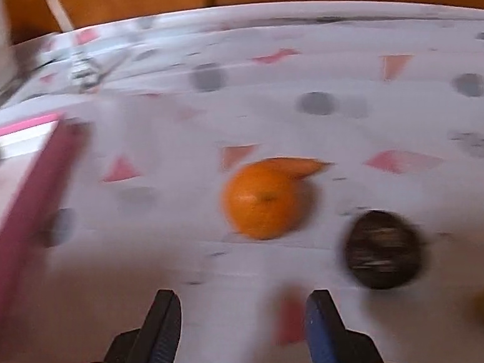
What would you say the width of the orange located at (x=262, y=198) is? 4.4 cm
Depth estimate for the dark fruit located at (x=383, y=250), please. 17.0 cm
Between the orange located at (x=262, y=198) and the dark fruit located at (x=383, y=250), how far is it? 6.5 cm
